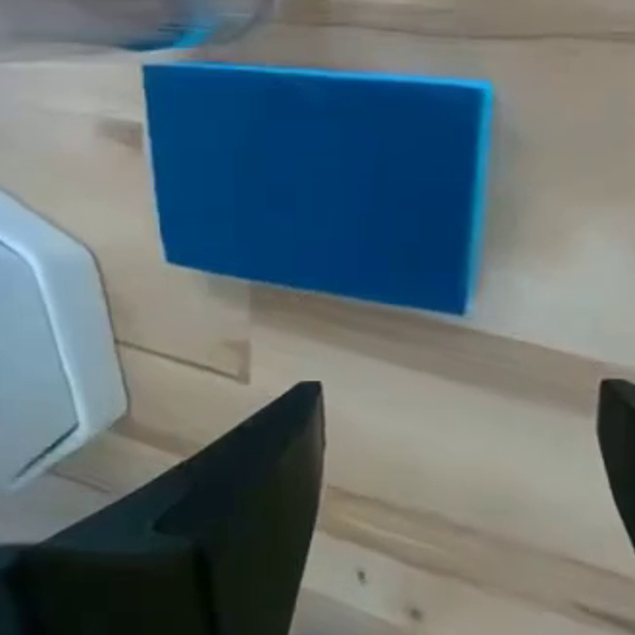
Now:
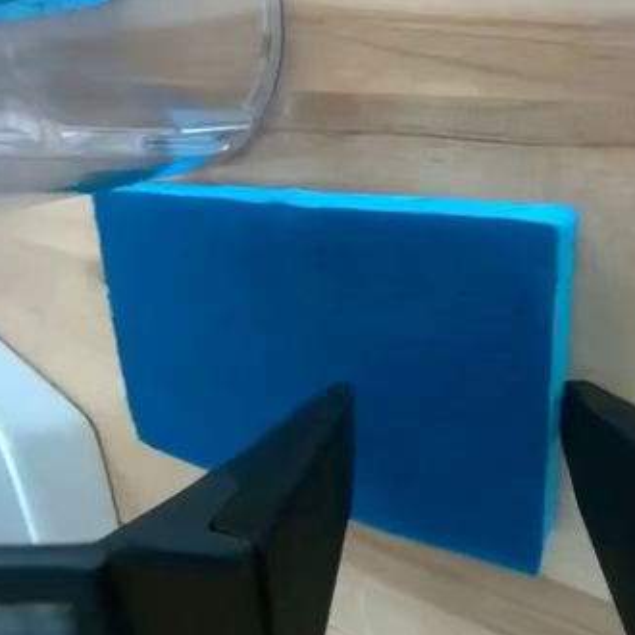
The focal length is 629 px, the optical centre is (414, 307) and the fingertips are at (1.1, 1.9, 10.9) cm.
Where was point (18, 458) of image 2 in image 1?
[42, 277]
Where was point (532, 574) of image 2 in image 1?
[459, 314]
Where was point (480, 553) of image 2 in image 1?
[425, 301]
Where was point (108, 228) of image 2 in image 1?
[156, 94]
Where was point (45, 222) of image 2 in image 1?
[59, 90]
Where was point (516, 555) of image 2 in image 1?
[447, 303]
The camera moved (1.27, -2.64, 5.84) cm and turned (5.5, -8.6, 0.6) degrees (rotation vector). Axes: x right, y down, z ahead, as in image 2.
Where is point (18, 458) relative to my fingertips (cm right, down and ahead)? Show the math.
Match in image 1: (42, 277)
Lens distortion: small
Without the rotation = (42, 277) rotated by (-5.5, 8.6, -0.6) degrees = (160, 341)
Parallax in x = 160 − 18 = 142 px
Pixels from centre = 160 − 414 = -254 px
Depth = (focal length × move right − pixels from centre × move ahead) ÷ parallax = (629 × 1.27 − (-254) × 5.84) ÷ 142 = (798.83 − (-1483.36)) ÷ 142 = 2282.19 ÷ 142 = 16.1 cm
Right of the camera ≈ -10.3 cm
Down from the camera ≈ 3.9 cm
Offset = (right, down, depth) − fingertips = (-10.3, 3.9, 16.1) − (1.1, 1.9, 10.9) = (-11.4, 2.0, 5.2) cm
Is that point where the fingertips would close? no
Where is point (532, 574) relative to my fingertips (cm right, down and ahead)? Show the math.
Match in image 1: (459, 314)
Lens distortion: small
Without the rotation = (459, 314) rotated by (-5.5, 8.6, -0.6) degrees = (557, 375)
Parallax in y = 375 − 574 = -199 px
Pixels from centre = 375 − 307 = 68 px
Depth = (focal length × move down − pixels from centre × move ahead) ÷ parallax = (629 × (-2.64) − 68 × 5.84) ÷ (-199) = (-1660.56 − 397.12) ÷ (-199) = -2057.68 ÷ (-199) = 10.3 cm
Right of the camera = (x − centre x) × depth ÷ focal length = (532 − 414) × 10.3 ÷ 629 = 1.9 cm
Down from the camera = (y − centre y) × depth ÷ focal length = (574 − 307) × 10.3 ÷ 629 = 4.4 cm
Offset = (right, down, depth) − fingertips = (1.9, 4.4, 10.3) − (1.1, 1.9, 10.9) = (0.8, 2.5, -0.6) cm
Is that point where the fingertips would close? no
